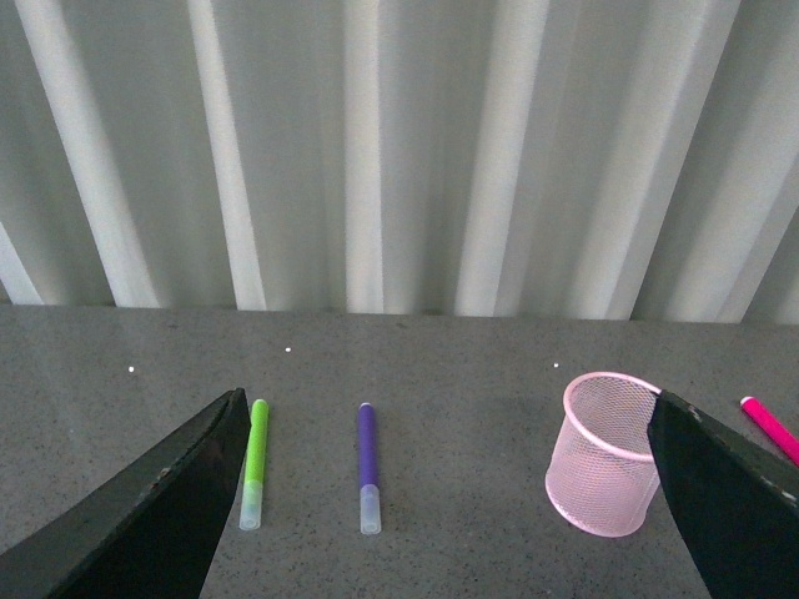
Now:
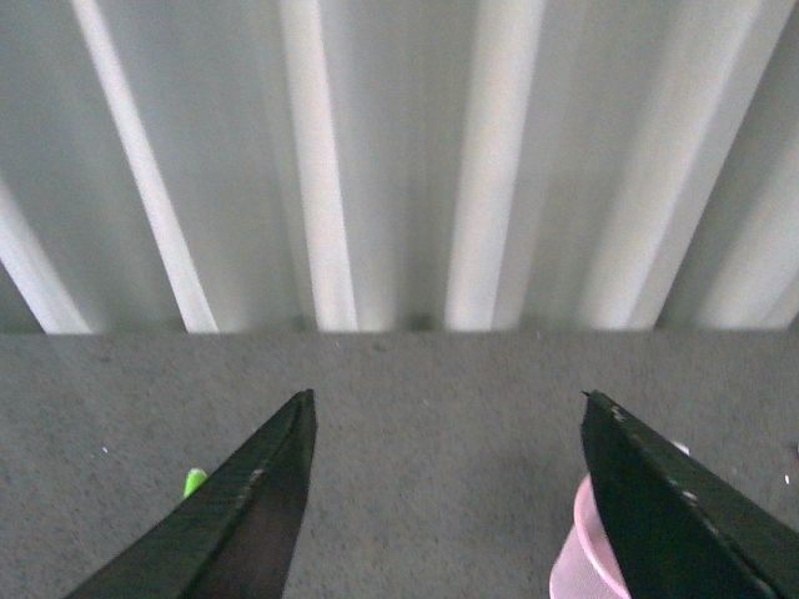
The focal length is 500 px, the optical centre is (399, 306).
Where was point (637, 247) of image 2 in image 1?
[613, 246]
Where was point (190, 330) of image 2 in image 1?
[241, 307]
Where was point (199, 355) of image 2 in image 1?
[251, 325]
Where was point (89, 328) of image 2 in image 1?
[158, 303]
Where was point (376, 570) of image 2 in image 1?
[407, 471]
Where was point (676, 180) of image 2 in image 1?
[641, 190]
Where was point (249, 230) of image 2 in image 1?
[299, 223]
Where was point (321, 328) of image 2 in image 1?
[351, 310]
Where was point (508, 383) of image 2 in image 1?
[509, 353]
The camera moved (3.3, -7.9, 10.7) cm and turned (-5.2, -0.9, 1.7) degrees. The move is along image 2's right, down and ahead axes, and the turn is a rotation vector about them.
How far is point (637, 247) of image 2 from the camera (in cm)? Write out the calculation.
In image 1: (613, 246)
Lens distortion: small
Without the rotation = (613, 246) rotated by (5.2, 0.9, -1.7) degrees = (623, 192)
Disparity in y = 192 - 247 = -55 px
Pixels from centre = 192 - 306 = -114 px
Depth = (focal length * move down - pixels from centre * move ahead) / disparity = (500 * (-7.9) - (-114) * 10.7) / (-55) = (-3950 - (-1219.8)) / (-55) = -2730.2 / (-55) = 49.6 cm
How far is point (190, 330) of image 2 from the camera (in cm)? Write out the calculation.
In image 1: (241, 307)
Lens distortion: small
Without the rotation = (241, 307) rotated by (5.2, 0.9, -1.7) degrees = (248, 266)
Disparity in y = 266 - 330 = -64 px
Pixels from centre = 266 - 306 = -40 px
Depth = (focal length * move down - pixels from centre * move ahead) / disparity = (500 * (-7.9) - (-40) * 10.7) / (-64) = (-3950 - (-428)) / (-64) = -3522 / (-64) = 55.0 cm
